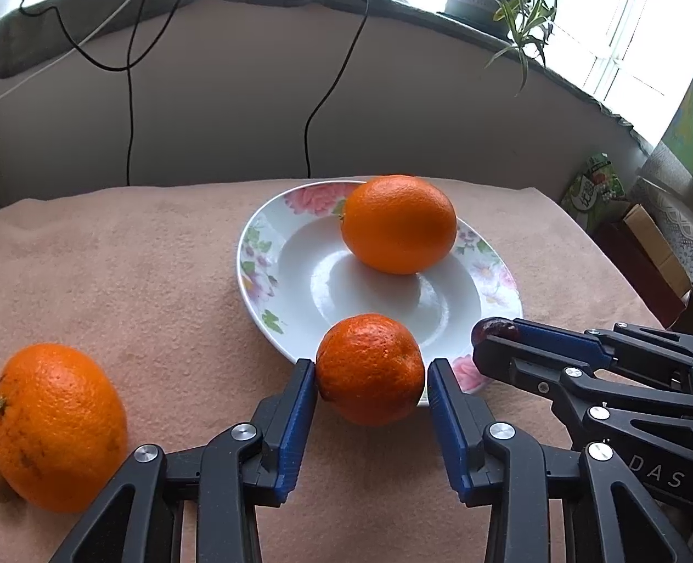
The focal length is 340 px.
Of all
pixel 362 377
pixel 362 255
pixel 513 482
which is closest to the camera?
pixel 513 482

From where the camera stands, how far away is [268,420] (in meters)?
0.086

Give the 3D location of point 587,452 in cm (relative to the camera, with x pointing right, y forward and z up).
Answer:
(5.8, 5.9, -4.2)

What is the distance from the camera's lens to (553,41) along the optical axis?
1106mm

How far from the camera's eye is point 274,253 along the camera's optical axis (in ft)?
0.643

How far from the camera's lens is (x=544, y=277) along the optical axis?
0.278m

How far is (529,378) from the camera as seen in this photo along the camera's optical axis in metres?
0.115

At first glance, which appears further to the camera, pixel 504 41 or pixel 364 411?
pixel 504 41

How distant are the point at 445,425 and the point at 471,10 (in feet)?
1.914

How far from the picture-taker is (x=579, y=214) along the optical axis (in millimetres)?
682

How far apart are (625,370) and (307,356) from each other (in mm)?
153

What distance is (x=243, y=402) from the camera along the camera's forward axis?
0.150m

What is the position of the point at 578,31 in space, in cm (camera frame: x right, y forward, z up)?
(115.7, 105.9, 130.5)

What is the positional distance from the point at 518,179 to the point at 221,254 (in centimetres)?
62.0

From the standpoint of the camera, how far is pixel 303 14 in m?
0.288

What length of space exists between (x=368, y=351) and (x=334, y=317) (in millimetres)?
92

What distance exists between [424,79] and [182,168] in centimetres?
33.9

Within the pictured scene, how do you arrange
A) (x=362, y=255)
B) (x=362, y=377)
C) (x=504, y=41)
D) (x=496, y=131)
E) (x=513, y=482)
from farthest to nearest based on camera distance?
(x=496, y=131) > (x=504, y=41) > (x=362, y=255) > (x=362, y=377) > (x=513, y=482)

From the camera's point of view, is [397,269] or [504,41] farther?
[504,41]

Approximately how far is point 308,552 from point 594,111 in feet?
2.789

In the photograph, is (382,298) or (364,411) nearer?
(364,411)

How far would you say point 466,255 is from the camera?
0.234 metres

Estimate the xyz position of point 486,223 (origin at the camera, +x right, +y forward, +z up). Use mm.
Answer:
(142, 320, 60)
